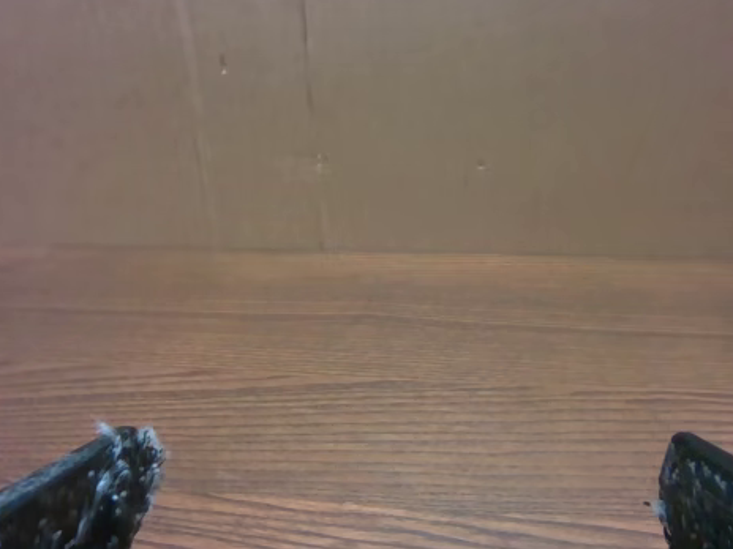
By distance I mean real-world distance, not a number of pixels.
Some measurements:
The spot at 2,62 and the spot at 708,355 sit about 82 centimetres from each other.
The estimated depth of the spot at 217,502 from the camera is 32 centimetres.
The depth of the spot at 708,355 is 41 centimetres.
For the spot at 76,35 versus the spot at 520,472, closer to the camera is the spot at 520,472.
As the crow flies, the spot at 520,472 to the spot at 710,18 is 48 centimetres.
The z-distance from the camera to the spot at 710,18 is 47 centimetres.
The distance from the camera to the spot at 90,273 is 64 centimetres.
